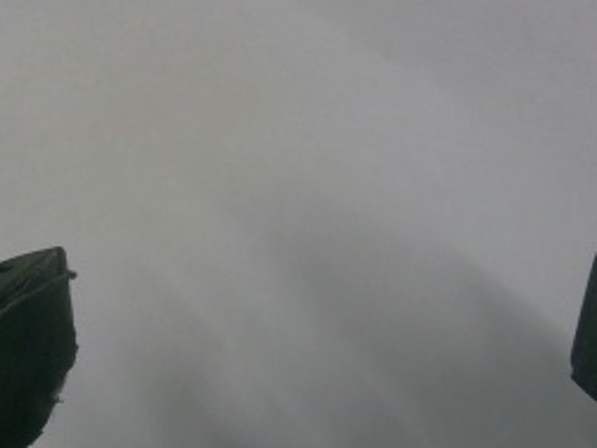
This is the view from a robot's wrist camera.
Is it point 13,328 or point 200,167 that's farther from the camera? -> point 200,167
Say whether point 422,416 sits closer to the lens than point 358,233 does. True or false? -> true
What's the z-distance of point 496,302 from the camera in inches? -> 6.1 inches
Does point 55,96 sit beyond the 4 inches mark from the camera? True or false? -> true
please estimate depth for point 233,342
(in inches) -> 5.7 inches
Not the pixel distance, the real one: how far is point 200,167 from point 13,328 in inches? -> 4.7 inches
